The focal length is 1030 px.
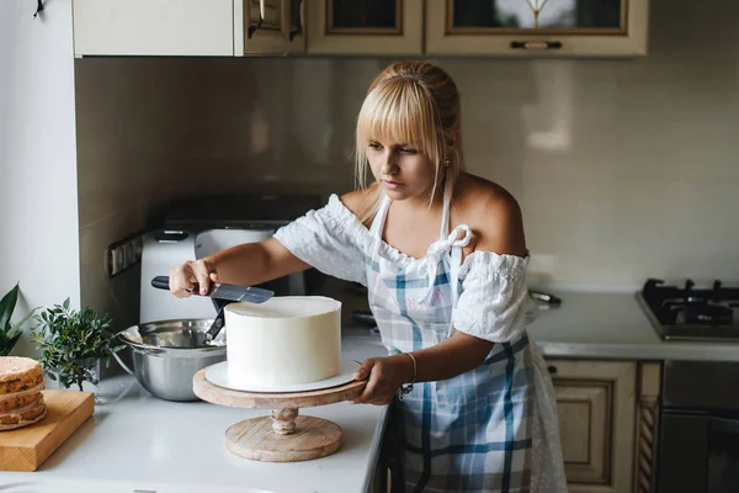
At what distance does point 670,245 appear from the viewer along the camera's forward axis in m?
2.92

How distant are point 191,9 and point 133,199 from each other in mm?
668

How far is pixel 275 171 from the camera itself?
300 cm

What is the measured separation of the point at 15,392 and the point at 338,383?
0.52 meters

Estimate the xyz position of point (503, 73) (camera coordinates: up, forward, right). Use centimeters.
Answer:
(49, 289, 38)

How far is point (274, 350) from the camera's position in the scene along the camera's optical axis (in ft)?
4.98

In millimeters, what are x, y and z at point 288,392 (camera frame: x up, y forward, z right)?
(-212, 1496, -117)

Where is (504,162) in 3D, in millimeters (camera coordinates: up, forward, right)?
(241, 2934, 385)

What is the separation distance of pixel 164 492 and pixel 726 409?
1.45 metres

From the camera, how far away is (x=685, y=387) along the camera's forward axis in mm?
2408

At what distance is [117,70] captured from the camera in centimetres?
225

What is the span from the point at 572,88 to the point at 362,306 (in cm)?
85

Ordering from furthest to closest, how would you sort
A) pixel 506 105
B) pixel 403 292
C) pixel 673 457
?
pixel 506 105 > pixel 673 457 > pixel 403 292

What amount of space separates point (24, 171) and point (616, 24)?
56.2 inches

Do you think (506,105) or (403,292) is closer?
(403,292)

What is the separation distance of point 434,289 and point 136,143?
974 mm

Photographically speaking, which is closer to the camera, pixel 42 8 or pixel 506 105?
pixel 42 8

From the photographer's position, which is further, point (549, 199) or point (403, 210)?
point (549, 199)

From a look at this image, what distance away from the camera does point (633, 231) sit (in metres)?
2.93

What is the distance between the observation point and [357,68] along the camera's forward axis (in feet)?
9.62

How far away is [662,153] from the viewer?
2.88 m

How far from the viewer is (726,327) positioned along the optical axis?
2469 millimetres

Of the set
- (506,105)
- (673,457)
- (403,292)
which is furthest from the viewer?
(506,105)
